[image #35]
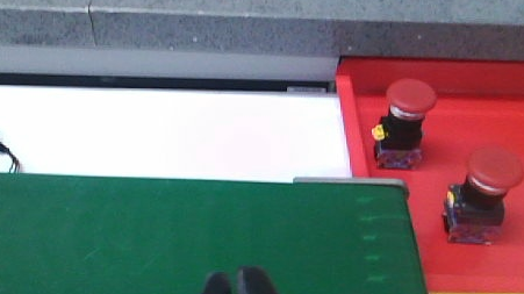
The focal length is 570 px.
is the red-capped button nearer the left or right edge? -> right
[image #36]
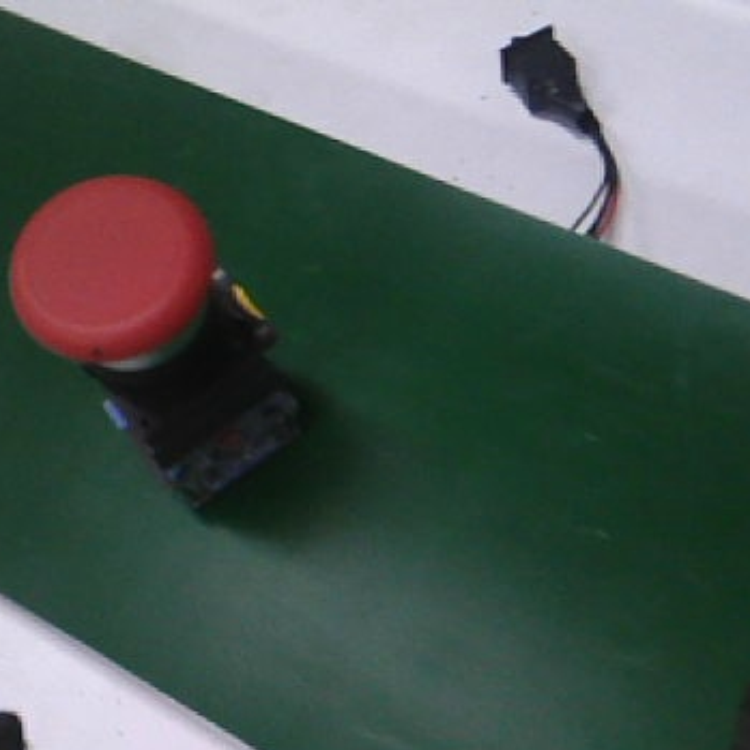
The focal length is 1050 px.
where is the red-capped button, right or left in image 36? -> left
